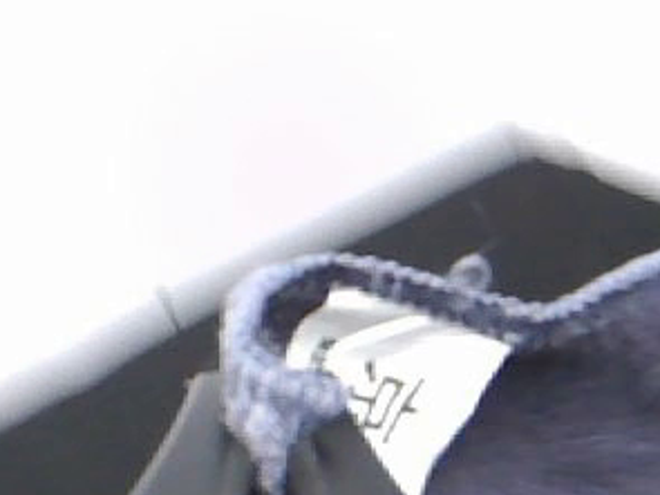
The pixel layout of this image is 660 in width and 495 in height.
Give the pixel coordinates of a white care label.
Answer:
(390, 390)

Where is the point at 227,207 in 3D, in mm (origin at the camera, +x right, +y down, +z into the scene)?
(-89, -35, 948)

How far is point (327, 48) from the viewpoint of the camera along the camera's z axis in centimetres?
94.6

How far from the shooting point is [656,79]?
3.929 ft

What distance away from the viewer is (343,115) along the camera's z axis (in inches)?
38.72

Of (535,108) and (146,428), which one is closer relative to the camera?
(146,428)

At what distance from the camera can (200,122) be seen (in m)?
0.901

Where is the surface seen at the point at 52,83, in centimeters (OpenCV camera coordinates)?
(-20.8, -12.2, 81.3)

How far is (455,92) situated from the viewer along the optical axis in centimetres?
104.8

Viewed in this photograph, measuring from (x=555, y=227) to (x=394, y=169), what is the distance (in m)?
0.154

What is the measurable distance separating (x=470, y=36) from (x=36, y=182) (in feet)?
1.422

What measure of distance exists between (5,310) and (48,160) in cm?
12.7

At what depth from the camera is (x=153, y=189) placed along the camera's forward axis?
2.956 feet

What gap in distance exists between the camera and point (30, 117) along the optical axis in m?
0.814

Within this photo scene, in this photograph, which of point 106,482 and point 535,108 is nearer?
point 106,482

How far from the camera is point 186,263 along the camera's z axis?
37.19 inches

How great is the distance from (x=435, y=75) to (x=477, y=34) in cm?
5.8

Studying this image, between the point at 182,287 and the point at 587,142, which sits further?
the point at 587,142
